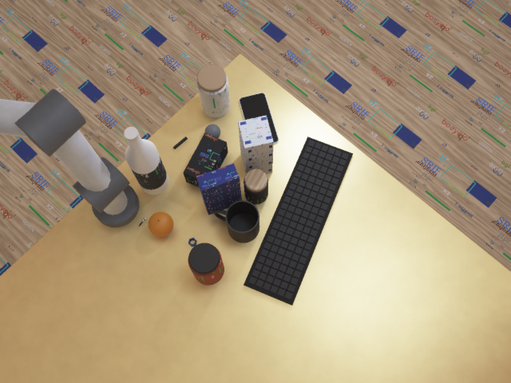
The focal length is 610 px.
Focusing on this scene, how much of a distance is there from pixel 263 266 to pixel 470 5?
174.6 centimetres

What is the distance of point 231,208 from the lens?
1498 mm

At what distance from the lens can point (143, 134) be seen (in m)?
2.438

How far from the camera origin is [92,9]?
2642mm

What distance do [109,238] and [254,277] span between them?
1.260ft

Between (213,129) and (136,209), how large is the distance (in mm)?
289

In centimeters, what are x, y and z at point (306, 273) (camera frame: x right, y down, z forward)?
(12.7, 20.4, 151.8)

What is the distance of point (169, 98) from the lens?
2491mm

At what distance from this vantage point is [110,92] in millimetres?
2505

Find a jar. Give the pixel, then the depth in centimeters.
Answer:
(255, 186), 148.0 centimeters

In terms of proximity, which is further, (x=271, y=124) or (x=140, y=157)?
(x=271, y=124)

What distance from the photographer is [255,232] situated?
1.501m

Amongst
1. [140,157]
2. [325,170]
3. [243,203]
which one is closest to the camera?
[140,157]

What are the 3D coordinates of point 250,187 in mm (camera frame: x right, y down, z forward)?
(-13, -11, 1480)

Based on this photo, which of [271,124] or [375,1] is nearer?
[271,124]

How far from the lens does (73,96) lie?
2.500m

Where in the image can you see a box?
[205,158]

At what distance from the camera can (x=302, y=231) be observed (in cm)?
153.9

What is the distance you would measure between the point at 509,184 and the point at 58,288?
5.616ft
